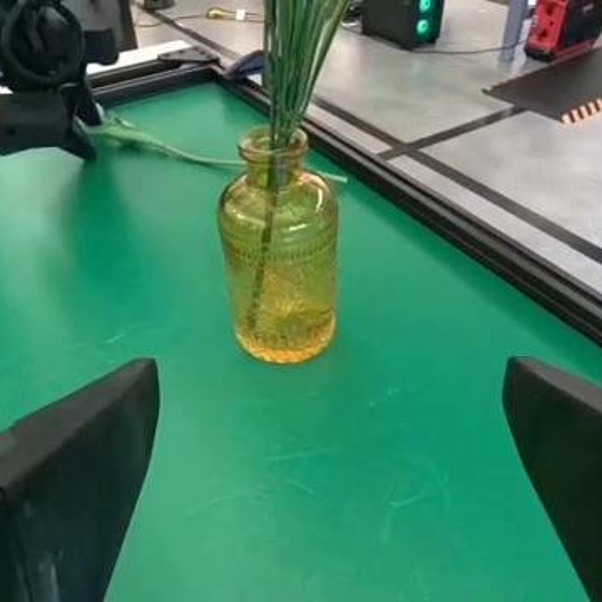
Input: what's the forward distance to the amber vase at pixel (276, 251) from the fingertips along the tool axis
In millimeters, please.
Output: The amber vase at pixel (276, 251) is 158 millimeters ahead.
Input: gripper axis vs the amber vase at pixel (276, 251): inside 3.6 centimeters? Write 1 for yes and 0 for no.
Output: 1
